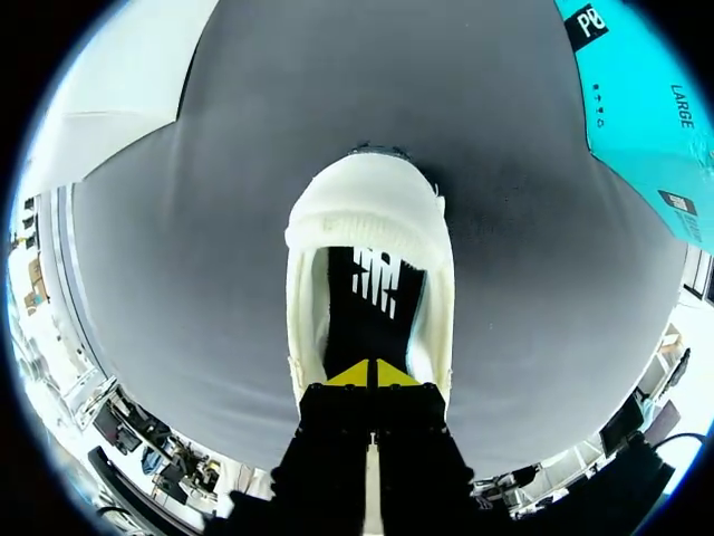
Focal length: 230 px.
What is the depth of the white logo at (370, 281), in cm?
14.0
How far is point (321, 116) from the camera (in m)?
0.136
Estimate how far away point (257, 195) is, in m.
0.157
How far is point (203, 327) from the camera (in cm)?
20.6
